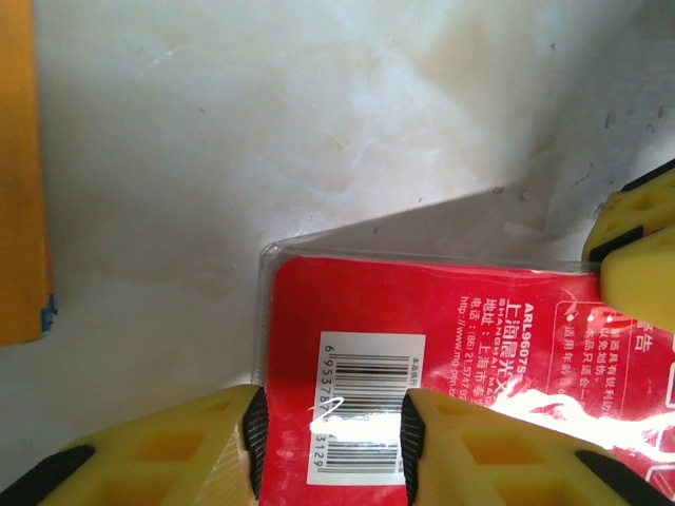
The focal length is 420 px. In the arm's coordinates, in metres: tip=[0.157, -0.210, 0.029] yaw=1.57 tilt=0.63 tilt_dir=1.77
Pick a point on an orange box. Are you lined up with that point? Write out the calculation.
Orange box: at (19, 178)
Spot straight below the gripper: (314, 389)
Offset right in the picture ≈ -0.047 m
Offset up in the picture ≈ 0.054 m
Picture right, in the arm's axes = (cos(yaw), sin(yaw)) = (cos(1.57), sin(1.57)) = (0.001, 1.000)
Picture up, in the arm's axes = (-sin(yaw), cos(yaw)) = (-1.000, 0.001)
Move = offset right * picture right + offset up * picture up = -0.047 * (0.001, 1.000) + 0.054 * (-1.000, 0.001) = (-0.054, -0.047) m
Target = tip + move = (0.157, -0.210) + (-0.054, -0.047) = (0.103, -0.257) m
Distance to move = sqrt((-0.054)^2 + (-0.047)^2) = 0.072 m
Lined up (within 0.02 m)? 0.072 >= 0.02, so no
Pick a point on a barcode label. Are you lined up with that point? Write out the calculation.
Barcode label: at (371, 406)
Spot straight below the gripper: (314, 389)
Offset right in the picture ≈ 0.013 m
Offset up in the picture ≈ -0.007 m
Picture right, in the arm's axes = (cos(yaw), sin(yaw)) = (cos(1.57), sin(1.57)) = (0.001, 1.000)
Picture up, in the arm's axes = (-sin(yaw), cos(yaw)) = (-1.000, 0.001)
Move = offset right * picture right + offset up * picture up = 0.013 * (0.001, 1.000) + (-0.007) * (-1.000, 0.001) = (0.007, 0.013) m
Target = tip + move = (0.157, -0.210) + (0.007, 0.013) = (0.164, -0.197) m
Distance to move = sqrt(0.007^2 + 0.013^2) = 0.015 m
Lined up (within 0.02 m)? 0.015 < 0.02, so yes
